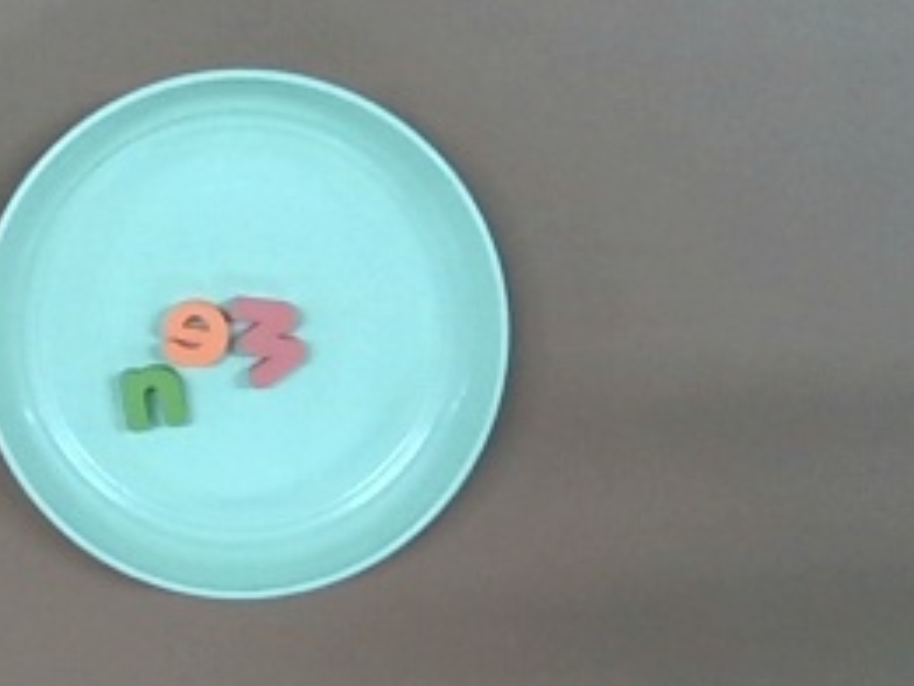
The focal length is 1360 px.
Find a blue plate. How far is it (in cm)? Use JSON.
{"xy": [229, 190], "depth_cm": 50.7}
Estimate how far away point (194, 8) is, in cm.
49.4
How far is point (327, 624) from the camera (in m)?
0.563
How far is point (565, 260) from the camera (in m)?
0.525
